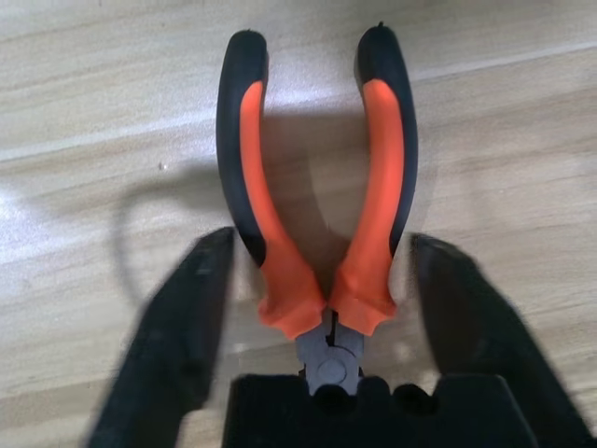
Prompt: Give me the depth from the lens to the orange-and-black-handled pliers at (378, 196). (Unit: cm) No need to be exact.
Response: 11 cm.

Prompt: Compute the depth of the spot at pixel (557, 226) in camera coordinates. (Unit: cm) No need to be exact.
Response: 13 cm.

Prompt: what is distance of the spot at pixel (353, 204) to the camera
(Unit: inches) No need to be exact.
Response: 5 in.

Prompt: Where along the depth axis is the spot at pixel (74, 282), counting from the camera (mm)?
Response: 127 mm.

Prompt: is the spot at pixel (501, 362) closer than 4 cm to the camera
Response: No.

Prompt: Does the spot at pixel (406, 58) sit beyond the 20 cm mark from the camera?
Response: No.

